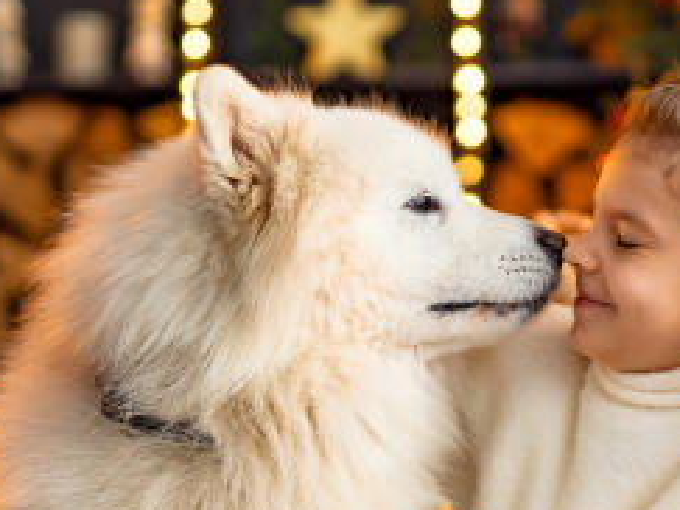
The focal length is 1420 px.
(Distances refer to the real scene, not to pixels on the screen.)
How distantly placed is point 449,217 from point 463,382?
0.27 metres

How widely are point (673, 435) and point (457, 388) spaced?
0.29 m

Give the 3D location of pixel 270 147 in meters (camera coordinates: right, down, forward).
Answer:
(-0.07, -0.12, 1.58)

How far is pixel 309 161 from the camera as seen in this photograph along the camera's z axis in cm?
160

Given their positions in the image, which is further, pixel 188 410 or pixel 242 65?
pixel 242 65

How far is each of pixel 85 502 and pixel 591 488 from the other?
61cm

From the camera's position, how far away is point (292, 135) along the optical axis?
1.60 m

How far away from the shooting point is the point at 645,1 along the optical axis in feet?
14.3

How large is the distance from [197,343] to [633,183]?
606 mm

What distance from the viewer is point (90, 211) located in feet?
5.58

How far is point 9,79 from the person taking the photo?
15.6ft

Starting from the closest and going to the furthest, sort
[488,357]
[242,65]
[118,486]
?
1. [118,486]
2. [488,357]
3. [242,65]

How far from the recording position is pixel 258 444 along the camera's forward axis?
154 cm

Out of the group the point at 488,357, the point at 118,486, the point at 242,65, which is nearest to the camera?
the point at 118,486

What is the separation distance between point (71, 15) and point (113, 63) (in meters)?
0.20

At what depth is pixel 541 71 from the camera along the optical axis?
4.48m

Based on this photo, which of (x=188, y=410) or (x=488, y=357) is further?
(x=488, y=357)

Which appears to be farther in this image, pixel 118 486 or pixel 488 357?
pixel 488 357

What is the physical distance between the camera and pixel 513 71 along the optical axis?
4.49m

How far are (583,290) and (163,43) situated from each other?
319cm

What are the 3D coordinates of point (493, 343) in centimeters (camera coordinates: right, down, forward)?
(20, 11, 183)

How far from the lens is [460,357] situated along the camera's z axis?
185 cm

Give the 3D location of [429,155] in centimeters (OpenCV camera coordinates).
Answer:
(11, -12, 173)
